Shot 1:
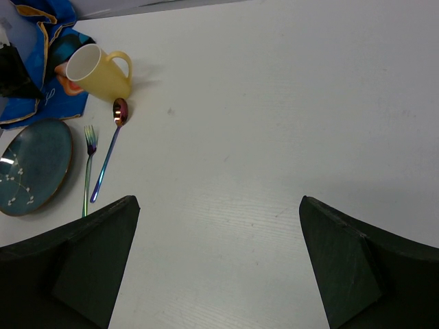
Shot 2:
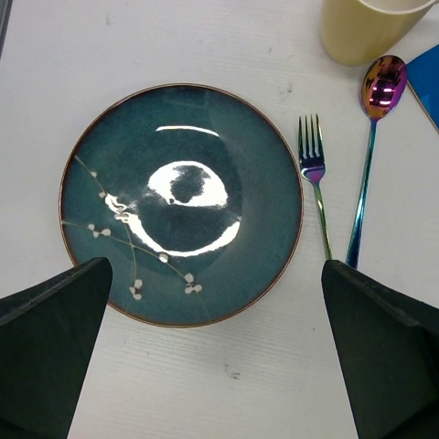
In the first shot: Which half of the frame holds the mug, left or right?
left
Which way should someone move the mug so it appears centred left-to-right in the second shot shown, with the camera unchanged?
left
